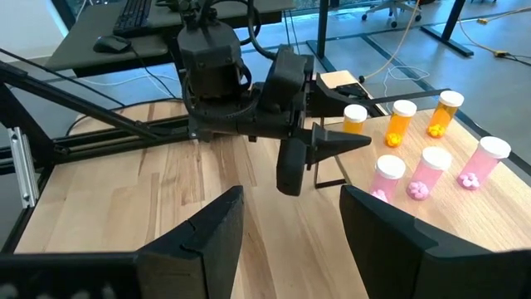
> How far is the white cap at pixel <496, 148> beyond where the jaws currently end, along the gripper axis?
16 centimeters.
> does the tool need to go right to center on the orange medicine bottle at pixel <404, 107>
Yes.
> would 10 centimeters of forward travel leave the gripper short of the orange medicine bottle at pixel <404, 107>
Yes.
> gripper to the white cap at pixel <496, 148>: go left or go right?
Right.
